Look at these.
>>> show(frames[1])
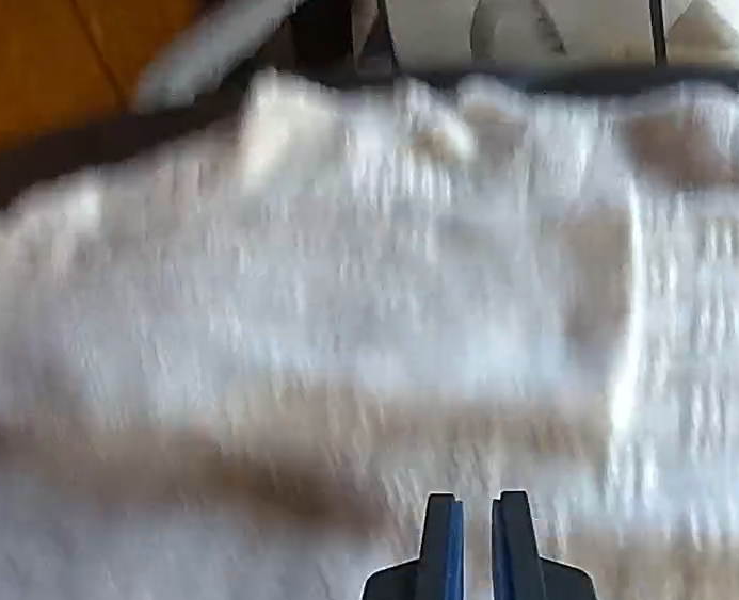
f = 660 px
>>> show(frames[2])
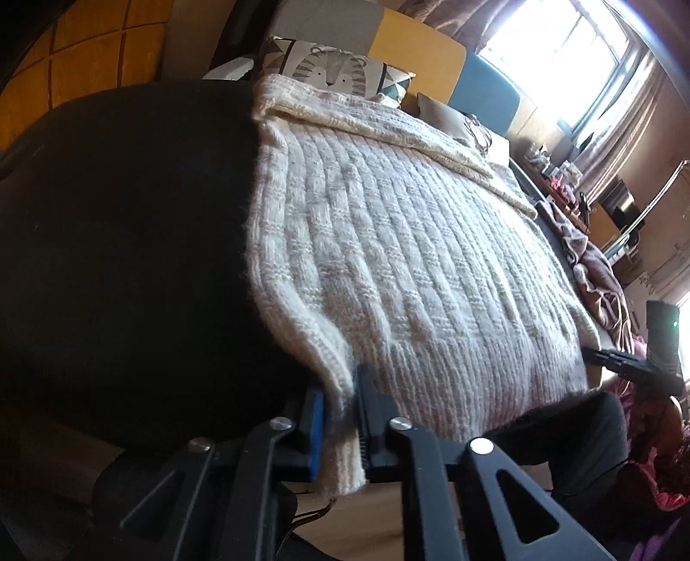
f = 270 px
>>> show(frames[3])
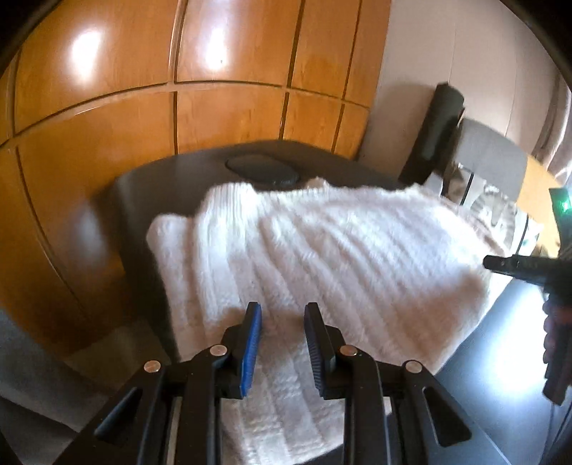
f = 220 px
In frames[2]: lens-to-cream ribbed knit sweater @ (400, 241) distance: 7.3 in
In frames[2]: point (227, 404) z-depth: 4.4 in
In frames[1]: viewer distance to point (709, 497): 4.5 in
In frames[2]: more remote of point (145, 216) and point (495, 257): Point (495, 257)
